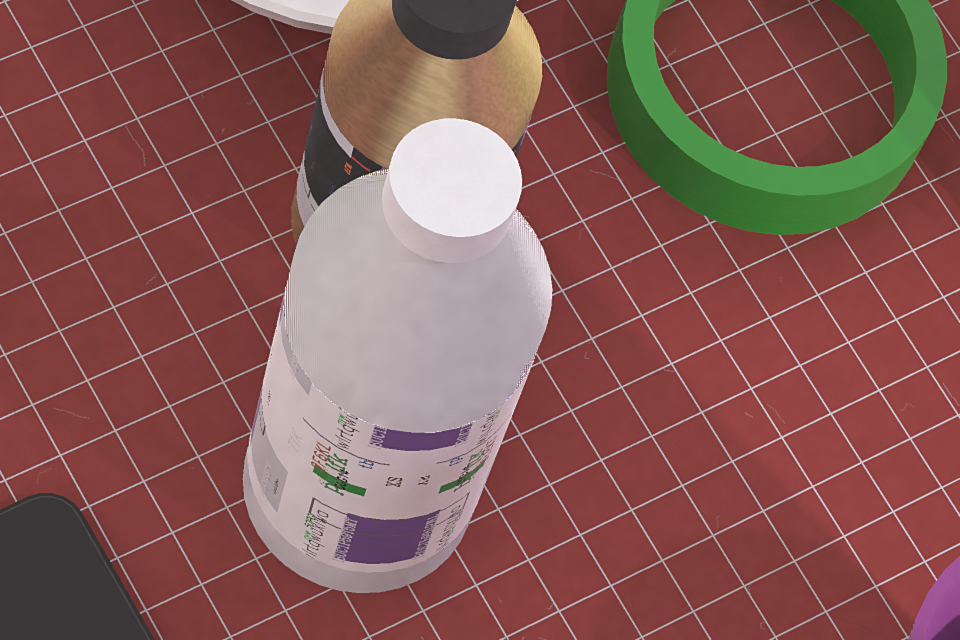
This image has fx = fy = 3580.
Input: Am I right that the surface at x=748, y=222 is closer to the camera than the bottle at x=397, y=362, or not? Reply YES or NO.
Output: NO
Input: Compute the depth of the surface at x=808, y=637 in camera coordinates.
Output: 95.7 cm
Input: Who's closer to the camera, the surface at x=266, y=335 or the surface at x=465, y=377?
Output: The surface at x=465, y=377
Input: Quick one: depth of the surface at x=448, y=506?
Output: 90.3 cm
